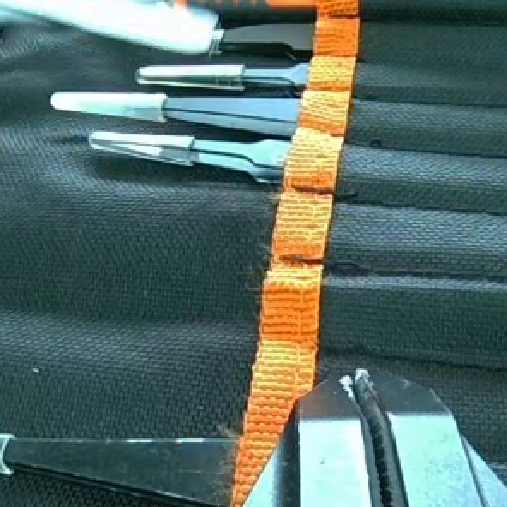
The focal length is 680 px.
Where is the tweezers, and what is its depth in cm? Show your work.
Location: (262, 115)
Endpoints: (62, 110), (296, 117)
Apparent size = √((296 - 62)² + (117 - 110)²) = 234 px
Physical size ≈ 5.2 cm
Depth = focal length × physical size / apparent size = 680 × 5.2 / 234 = 15.1 cm
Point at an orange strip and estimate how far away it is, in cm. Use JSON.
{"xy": [281, 367], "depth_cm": 10.9}
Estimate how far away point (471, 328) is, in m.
0.111
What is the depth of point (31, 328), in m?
0.120
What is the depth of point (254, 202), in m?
0.128
